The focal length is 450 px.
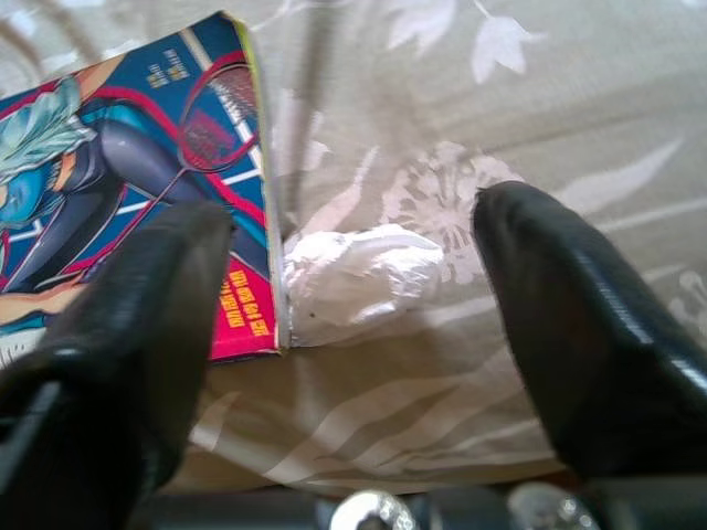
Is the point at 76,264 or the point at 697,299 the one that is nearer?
the point at 697,299

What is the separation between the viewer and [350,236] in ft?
0.530

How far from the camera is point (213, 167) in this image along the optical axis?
0.593 ft

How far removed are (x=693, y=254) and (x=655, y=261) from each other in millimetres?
12

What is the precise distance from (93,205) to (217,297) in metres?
0.140

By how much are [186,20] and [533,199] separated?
20.7cm

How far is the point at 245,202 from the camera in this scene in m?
0.174

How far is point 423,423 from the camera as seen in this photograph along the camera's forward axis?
174mm

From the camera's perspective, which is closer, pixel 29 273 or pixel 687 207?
pixel 687 207

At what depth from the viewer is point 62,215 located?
7.66 inches

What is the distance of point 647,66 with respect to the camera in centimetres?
16.2

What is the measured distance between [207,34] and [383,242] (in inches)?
4.72

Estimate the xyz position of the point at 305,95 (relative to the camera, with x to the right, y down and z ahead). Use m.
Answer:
(-0.021, -0.072, 0.194)

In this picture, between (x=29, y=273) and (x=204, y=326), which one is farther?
(x=29, y=273)

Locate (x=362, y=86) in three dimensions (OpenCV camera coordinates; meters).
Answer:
(0.004, -0.075, 0.190)

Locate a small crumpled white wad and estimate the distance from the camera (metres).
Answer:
(357, 278), 0.163 metres

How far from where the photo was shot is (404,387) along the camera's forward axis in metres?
0.171

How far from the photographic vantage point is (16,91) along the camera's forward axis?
0.233m
